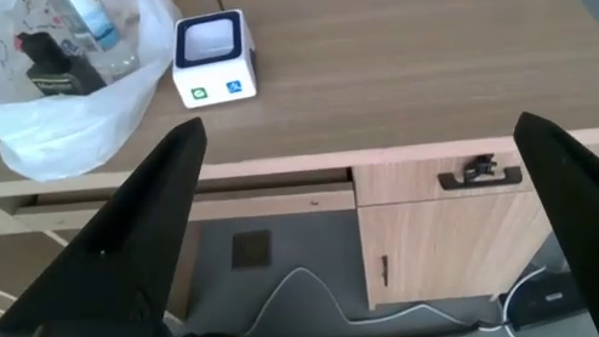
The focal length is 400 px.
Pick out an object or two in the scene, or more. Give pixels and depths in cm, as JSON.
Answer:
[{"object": "black drawer handle", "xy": [455, 182], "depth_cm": 53.0}]

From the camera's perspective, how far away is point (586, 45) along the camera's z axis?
495 mm

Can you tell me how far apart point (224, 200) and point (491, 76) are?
1.303ft

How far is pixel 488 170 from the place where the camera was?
508 mm

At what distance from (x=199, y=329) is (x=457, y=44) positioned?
37.01 inches

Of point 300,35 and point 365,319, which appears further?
point 365,319

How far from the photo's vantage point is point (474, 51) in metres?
0.522

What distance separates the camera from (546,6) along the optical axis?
55.4 cm

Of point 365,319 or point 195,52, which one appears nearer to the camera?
point 195,52

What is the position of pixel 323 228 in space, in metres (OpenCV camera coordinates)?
(0.072, 0.174, 1.170)

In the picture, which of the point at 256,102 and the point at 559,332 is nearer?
the point at 256,102

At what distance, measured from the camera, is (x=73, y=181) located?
0.507 meters

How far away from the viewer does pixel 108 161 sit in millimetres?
510

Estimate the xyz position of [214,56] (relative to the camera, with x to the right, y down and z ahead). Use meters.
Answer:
(-0.111, -0.148, 0.519)

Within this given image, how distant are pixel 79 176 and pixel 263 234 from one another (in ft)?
2.404

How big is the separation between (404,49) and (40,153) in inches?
18.64

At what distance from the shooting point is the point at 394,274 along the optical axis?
84.3 cm

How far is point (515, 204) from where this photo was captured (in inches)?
24.18
